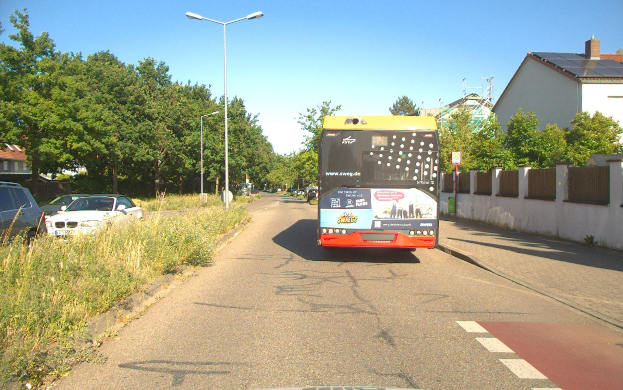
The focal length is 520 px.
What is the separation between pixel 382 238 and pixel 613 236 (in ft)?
19.8

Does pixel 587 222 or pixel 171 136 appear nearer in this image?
pixel 587 222

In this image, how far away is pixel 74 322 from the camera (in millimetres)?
5137

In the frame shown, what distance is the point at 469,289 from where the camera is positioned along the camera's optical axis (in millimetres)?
8474

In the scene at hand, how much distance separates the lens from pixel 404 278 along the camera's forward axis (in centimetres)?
944

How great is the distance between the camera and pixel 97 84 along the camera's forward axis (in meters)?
48.6

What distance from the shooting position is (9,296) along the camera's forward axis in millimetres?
5243

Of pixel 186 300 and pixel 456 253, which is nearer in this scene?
pixel 186 300

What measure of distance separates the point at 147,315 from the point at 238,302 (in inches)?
49.9

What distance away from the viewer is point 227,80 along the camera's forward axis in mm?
23143

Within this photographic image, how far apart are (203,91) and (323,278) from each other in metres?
65.1

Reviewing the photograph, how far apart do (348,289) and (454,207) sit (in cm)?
1740

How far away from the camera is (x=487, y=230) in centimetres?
1805

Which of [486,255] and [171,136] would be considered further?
[171,136]

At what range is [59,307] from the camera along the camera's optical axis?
5081 mm

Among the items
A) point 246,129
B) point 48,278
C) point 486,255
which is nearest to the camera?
point 48,278

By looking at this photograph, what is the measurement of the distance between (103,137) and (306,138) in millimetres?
22044

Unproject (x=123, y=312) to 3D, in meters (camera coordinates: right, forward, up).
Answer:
(-2.26, 6.13, -1.35)

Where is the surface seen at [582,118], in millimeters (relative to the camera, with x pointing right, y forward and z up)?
(10890, 21440, 2843)

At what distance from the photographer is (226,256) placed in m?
12.2

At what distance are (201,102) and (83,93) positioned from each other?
31.7 meters

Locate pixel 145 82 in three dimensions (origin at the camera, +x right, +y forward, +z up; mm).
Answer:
(-20118, 61574, 12256)

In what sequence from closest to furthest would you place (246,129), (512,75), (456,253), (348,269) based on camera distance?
(348,269) < (456,253) < (512,75) < (246,129)
